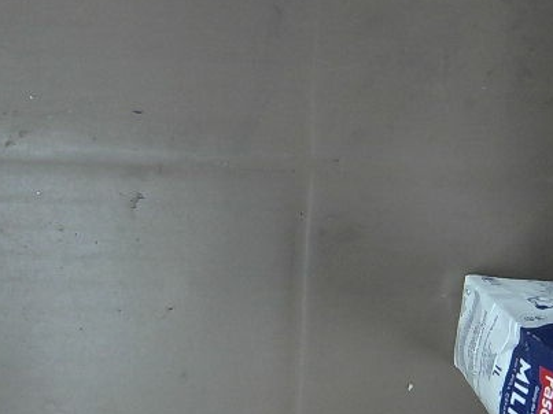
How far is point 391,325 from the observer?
18.23 inches

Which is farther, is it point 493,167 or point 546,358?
point 493,167

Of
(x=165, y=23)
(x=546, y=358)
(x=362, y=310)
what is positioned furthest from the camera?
(x=362, y=310)

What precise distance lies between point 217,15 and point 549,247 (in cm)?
28.2

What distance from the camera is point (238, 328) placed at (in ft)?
1.519

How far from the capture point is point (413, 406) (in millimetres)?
472

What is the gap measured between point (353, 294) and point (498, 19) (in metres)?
0.212

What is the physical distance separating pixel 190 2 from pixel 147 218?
0.150 metres

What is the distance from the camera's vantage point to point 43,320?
462 millimetres

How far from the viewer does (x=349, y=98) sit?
0.439m

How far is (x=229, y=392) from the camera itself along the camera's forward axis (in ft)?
1.542

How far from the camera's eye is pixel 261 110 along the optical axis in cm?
44.0

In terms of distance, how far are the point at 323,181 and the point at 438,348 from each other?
15.1 centimetres

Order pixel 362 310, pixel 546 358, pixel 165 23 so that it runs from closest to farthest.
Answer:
pixel 546 358
pixel 165 23
pixel 362 310

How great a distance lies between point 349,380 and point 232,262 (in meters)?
0.124

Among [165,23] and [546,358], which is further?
[165,23]

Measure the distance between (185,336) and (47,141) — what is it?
169 millimetres

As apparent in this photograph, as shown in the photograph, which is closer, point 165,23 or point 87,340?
point 165,23

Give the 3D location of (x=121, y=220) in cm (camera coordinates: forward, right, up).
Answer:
(45.1, -11.0, -0.9)

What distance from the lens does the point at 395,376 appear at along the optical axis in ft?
1.538

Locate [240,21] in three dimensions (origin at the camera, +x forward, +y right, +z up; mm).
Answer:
(431, -24, 124)

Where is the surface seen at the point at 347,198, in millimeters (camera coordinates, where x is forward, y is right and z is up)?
(449, 50, 6)

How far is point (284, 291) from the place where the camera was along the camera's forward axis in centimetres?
45.9
